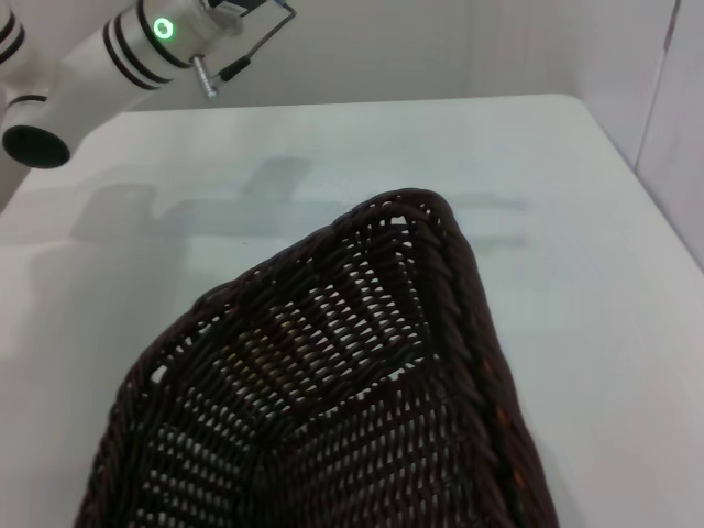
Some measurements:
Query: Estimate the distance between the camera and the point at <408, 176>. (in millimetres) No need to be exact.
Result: about 644 millimeters
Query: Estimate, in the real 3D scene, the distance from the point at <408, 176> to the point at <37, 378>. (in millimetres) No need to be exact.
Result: about 364 millimeters
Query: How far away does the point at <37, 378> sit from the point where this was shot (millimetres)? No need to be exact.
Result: about 458 millimeters
